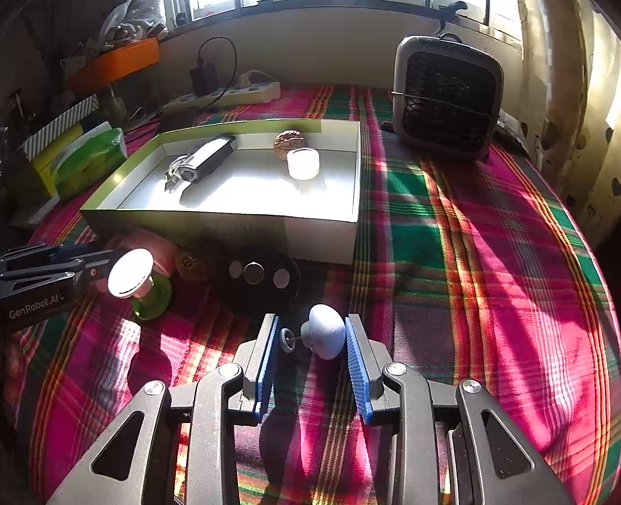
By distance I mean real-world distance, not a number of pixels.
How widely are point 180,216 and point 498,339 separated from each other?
0.207m

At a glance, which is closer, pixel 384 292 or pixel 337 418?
pixel 337 418

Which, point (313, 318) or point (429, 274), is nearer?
point (313, 318)

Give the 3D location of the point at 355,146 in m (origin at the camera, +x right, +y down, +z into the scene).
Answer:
(0.045, -0.107, 0.237)

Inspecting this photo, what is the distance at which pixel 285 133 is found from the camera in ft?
0.716

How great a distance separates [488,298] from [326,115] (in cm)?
31.0

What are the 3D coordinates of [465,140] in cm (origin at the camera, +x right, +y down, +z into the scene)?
(16.2, -11.8, 21.2)

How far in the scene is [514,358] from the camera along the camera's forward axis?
0.338 ft

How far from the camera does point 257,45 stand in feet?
1.391

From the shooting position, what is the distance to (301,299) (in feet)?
0.458

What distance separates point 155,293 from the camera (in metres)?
0.136

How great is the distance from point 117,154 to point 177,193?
0.190 m

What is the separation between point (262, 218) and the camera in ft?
0.438

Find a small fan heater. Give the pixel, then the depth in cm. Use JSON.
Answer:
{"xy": [449, 95], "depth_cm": 18.9}

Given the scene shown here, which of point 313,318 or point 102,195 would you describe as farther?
point 102,195

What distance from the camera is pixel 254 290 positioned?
0.126 metres

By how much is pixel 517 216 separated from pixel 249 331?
24.8cm

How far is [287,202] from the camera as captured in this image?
0.194m
